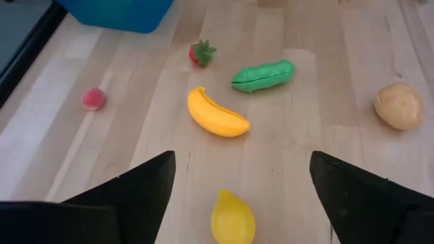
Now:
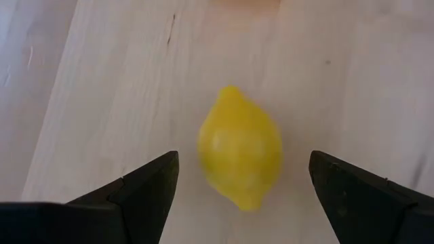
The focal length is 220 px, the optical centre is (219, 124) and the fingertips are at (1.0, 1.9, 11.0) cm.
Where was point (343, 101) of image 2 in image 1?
[284, 191]
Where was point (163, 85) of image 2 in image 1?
[186, 192]
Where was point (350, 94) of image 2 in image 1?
[287, 187]
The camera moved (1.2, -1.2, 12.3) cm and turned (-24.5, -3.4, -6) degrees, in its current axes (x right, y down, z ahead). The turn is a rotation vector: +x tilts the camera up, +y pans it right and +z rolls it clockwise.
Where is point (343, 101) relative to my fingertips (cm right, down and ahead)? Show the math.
Match in image 1: (284, 191)
Lens distortion: small
Corrected for the turn = (284, 191) rotated by (24.5, 3.4, 6) degrees = (293, 102)
Disparity in x = 293 − 343 = -50 px
Pixels from centre = 293 − 219 = 74 px
Depth = (focal length × move right − pixels from centre × move ahead) ÷ disparity = (220 × 1.2 − 74 × 12.3) ÷ (-50) = (264 − 910.2) ÷ (-50) = -646.2 ÷ (-50) = 12.9 cm
Right of the camera = (x − centre x) × depth ÷ focal length = (343 − 219) × 12.9 ÷ 220 = 7.3 cm
Down from the camera = (y − centre y) × depth ÷ focal length = (101 − 124) × 12.9 ÷ 220 = -1.3 cm
From the fingertips = (right, down, depth) − fingertips = (7.3, -1.3, 12.9) − (1.0, 1.9, 11.0) = (6.3, -3.2, 1.9) cm
Would the fingertips close on that exact spot? no
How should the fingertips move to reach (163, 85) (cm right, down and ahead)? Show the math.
Match in image 1: (186, 192)
Lens distortion: small
Corrected for the turn = (186, 192) rotated by (24.5, 3.4, 6) degrees = (199, 93)
Disparity in x = 199 − 163 = 36 px
Pixels from centre = 199 − 219 = -20 px
Depth = (focal length × move right − pixels from centre × move ahead) ÷ disparity = (220 × 1.2 − (-20) × 12.3) ÷ 36 = (264 − (-246)) ÷ 36 = 510 ÷ 36 = 14.2 cm
Right of the camera = (x − centre x) × depth ÷ focal length = (163 − 219) × 14.2 ÷ 220 = -3.6 cm
Down from the camera = (y − centre y) × depth ÷ focal length = (85 − 124) × 14.2 ÷ 220 = -2.5 cm
From the fingertips = (right, down, depth) − fingertips = (-3.6, -2.5, 14.2) − (1.0, 1.9, 11.0) = (-4.6, -4.4, 3.2) cm
Would the fingertips close on that exact spot? no
